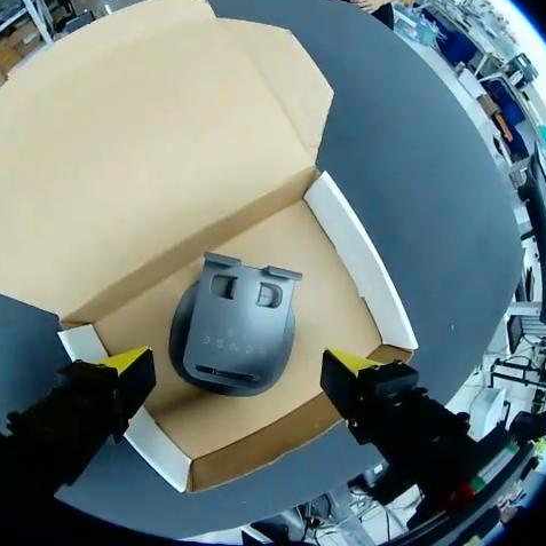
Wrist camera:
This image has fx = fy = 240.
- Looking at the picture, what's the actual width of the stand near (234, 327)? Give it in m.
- Around 0.081 meters, I'd say.
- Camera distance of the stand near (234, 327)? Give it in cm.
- Close to 13.9 centimeters.
